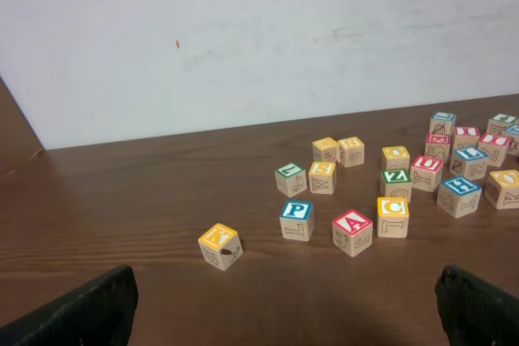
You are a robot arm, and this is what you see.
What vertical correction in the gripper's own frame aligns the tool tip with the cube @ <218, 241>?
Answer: down 12.4 cm
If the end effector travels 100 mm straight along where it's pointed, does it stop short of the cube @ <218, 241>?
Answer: yes
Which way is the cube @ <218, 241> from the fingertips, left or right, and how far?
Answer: left 6.4 cm
